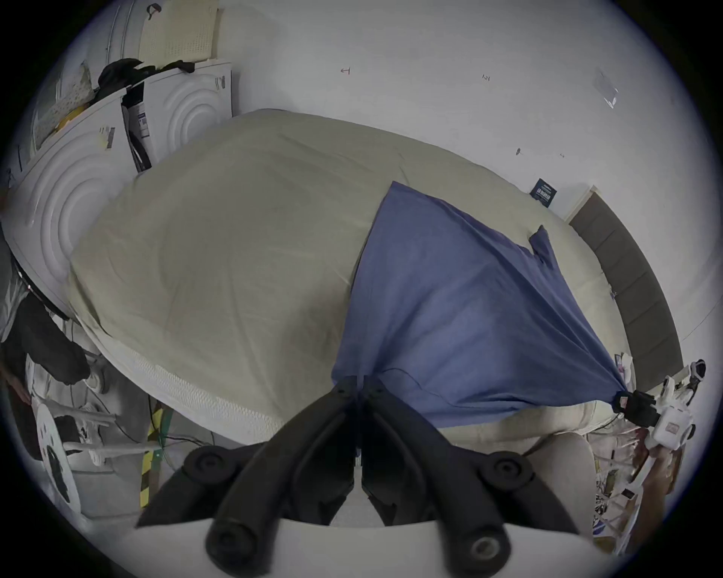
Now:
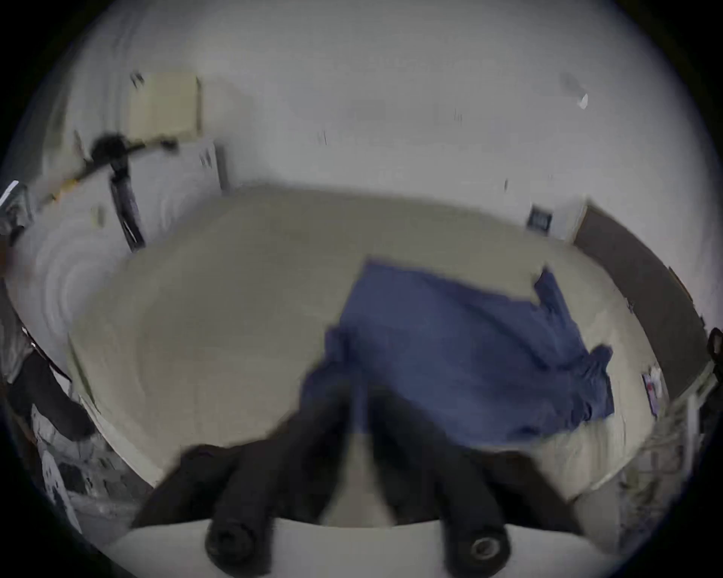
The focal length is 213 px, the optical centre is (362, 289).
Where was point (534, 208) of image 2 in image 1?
[540, 182]
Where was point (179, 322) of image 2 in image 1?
[208, 220]
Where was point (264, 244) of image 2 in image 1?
[291, 159]
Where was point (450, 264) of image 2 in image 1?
[461, 203]
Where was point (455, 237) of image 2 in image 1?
[466, 184]
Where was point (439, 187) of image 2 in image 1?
[454, 140]
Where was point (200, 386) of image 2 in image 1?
[235, 274]
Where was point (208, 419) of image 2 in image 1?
[245, 303]
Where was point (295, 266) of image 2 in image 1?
[325, 179]
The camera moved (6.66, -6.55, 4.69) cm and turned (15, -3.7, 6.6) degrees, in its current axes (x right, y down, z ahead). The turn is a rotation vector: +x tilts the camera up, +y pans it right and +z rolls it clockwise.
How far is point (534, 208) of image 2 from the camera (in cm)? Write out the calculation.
Same point in image 1: (540, 182)
Lens distortion: too large to triangulate
Depth by eye ~ 89.7 cm
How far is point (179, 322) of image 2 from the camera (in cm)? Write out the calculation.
Same point in image 1: (208, 220)
Lens distortion: too large to triangulate
Depth by eye ~ 28.3 cm
